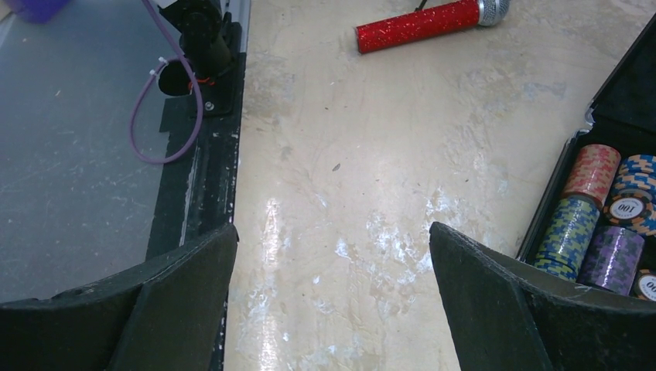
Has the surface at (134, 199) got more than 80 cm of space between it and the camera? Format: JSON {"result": false}
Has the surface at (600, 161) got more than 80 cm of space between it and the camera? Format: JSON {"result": false}
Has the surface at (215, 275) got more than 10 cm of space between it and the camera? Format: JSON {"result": true}
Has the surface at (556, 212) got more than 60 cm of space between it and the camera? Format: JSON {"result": false}
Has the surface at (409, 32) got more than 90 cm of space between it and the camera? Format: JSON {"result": false}
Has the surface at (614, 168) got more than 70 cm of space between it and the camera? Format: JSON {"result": false}
